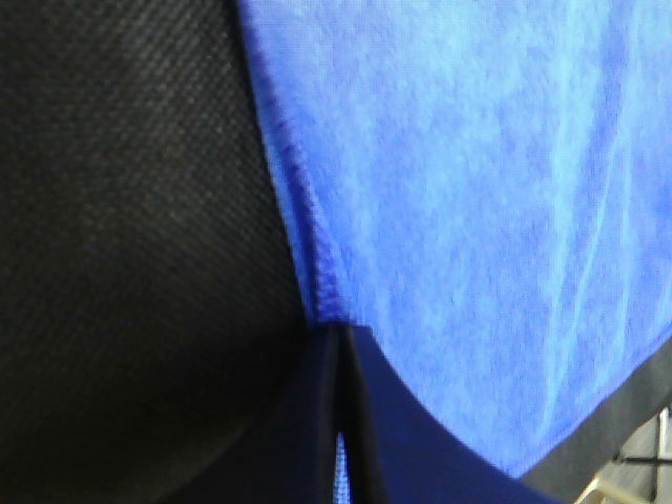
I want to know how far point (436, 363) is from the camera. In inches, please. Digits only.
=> 6
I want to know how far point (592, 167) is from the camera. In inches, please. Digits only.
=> 8
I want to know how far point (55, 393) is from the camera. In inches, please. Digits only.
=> 3
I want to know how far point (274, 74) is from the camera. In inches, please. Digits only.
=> 4
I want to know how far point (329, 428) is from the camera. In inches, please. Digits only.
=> 3
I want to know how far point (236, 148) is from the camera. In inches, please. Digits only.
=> 4
